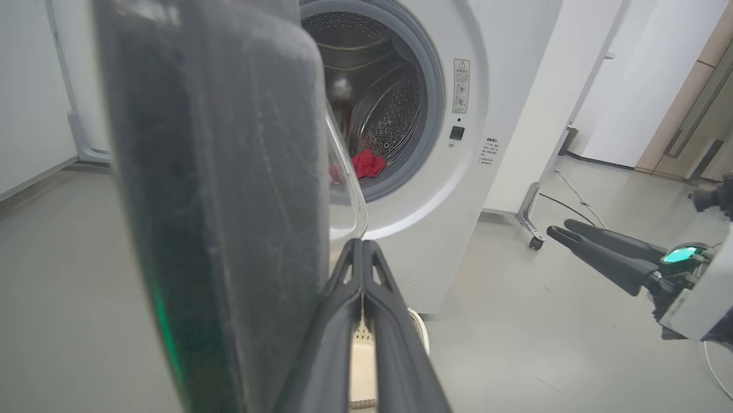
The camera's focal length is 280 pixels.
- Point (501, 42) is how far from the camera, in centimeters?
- 39.0 centimeters
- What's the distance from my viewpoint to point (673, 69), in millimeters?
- 2420 millimeters
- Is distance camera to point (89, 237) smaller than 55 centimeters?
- no
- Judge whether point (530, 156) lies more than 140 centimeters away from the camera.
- no
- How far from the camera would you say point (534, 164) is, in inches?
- 43.7 inches
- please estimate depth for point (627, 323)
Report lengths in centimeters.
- 80.8 centimeters
